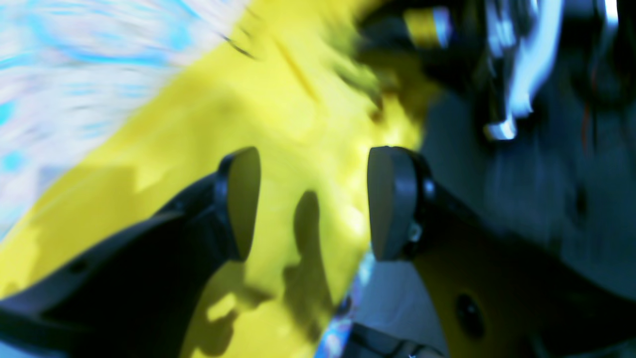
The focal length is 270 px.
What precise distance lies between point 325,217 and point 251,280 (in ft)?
0.250

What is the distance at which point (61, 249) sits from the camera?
0.486 ft

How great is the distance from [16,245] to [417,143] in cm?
32.7

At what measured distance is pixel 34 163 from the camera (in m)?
0.148

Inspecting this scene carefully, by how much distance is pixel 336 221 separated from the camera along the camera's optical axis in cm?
23.5

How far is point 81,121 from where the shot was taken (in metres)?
0.161

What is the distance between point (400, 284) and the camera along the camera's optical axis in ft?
0.831

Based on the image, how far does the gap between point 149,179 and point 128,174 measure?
0.011m

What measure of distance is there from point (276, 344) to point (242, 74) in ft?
0.679

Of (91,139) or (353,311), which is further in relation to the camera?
(353,311)

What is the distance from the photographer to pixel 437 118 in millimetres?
322

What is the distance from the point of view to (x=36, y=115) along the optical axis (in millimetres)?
151

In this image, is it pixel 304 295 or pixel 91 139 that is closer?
pixel 91 139

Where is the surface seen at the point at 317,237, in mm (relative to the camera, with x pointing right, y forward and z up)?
(-5, 225, -46)

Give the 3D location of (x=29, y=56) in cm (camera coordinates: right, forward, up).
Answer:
(-17.0, 15.2, 7.2)

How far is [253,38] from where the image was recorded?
22.6 centimetres

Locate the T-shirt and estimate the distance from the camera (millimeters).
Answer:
[299, 110], 238 millimeters
